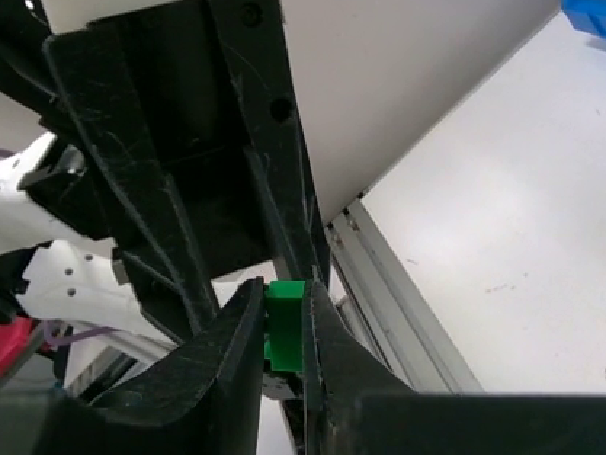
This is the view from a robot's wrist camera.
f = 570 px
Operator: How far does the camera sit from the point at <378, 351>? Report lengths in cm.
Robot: It's about 58.3 centimeters away.
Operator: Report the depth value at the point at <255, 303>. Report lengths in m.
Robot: It's roughly 0.126 meters from the lens.
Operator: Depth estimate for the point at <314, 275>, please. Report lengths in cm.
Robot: That's 16.8 centimeters.
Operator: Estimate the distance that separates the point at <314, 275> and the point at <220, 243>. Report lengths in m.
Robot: Best guess: 0.060 meters.
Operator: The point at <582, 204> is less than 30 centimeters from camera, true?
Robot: No
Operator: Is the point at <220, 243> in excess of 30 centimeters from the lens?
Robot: No
